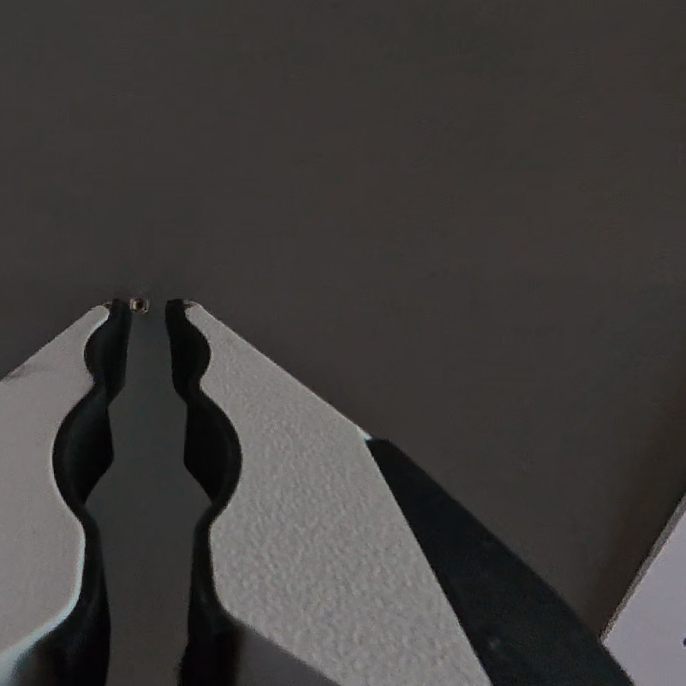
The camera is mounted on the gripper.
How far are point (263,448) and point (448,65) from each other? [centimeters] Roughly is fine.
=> 10cm
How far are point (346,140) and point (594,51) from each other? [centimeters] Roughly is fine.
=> 5cm
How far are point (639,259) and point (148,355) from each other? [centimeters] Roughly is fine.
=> 11cm
